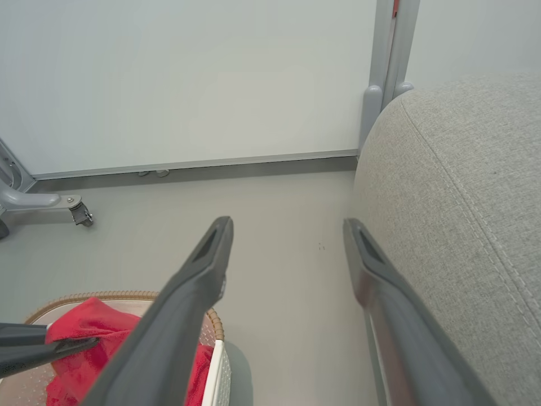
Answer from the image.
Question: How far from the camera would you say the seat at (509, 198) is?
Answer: About 7.3 in from the camera.

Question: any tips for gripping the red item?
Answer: Pinch a fold and lift slowly

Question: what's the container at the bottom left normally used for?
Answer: Holding laundry or other loose items

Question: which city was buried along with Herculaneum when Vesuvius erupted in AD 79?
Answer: Pompeii

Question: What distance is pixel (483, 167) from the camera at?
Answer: Somewhere near 8.3 in.

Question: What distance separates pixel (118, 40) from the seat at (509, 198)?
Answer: Approximately 26.8 in.

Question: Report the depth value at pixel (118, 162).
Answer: It's 29.8 in away.

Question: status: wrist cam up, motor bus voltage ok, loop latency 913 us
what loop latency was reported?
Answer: 913 us

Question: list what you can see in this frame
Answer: A basket with red fabric, grey upholstered furniture, white panels on a wheeled frame, a grey floor and dark gripper fingers.

